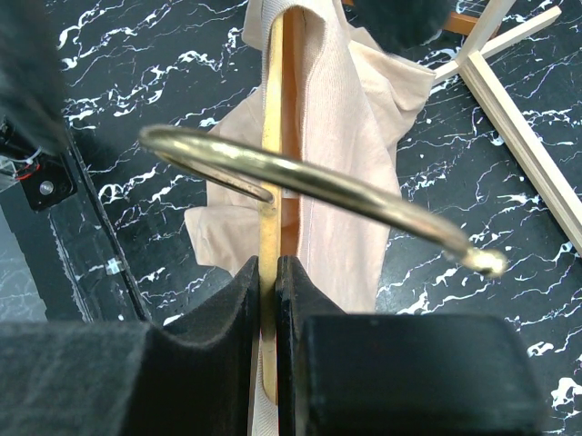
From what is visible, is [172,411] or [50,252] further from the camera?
[50,252]

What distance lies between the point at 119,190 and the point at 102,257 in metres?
0.096

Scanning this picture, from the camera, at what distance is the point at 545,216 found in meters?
0.439

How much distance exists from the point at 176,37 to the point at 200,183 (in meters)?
0.225

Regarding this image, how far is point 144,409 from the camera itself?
0.037m

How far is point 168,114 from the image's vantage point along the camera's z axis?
0.505 meters

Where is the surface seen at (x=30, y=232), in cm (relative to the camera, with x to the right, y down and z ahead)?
(-37.0, 1.6, 50.2)

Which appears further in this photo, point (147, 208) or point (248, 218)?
point (147, 208)

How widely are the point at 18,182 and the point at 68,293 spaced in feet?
0.602

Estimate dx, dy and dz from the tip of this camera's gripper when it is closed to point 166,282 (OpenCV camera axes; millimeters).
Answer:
(-157, 64, 324)

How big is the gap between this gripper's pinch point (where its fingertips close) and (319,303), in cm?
5.8

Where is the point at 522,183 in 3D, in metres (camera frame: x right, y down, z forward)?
(0.291, -0.047, 0.447)

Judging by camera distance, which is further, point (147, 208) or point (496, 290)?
point (147, 208)

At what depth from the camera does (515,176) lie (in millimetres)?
449

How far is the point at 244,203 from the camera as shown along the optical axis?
0.465 m

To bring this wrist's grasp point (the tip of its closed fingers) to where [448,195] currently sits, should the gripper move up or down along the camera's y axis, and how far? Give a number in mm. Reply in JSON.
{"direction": "up", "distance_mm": 49}

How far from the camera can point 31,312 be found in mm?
486

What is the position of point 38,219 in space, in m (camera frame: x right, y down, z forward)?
(-0.360, -0.003, 0.503)

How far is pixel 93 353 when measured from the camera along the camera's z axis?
0.031 m

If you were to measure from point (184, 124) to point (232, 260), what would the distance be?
20.5 cm

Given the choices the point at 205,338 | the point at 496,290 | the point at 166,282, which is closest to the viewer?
the point at 205,338

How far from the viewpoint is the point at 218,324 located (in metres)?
0.080

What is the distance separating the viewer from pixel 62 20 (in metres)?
0.544

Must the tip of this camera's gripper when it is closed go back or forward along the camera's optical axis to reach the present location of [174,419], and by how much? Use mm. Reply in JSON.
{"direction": "back", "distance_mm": 102}

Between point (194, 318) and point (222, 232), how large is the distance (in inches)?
14.48

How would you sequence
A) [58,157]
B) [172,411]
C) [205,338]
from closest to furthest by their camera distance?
[172,411], [205,338], [58,157]

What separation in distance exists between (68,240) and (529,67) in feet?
2.188
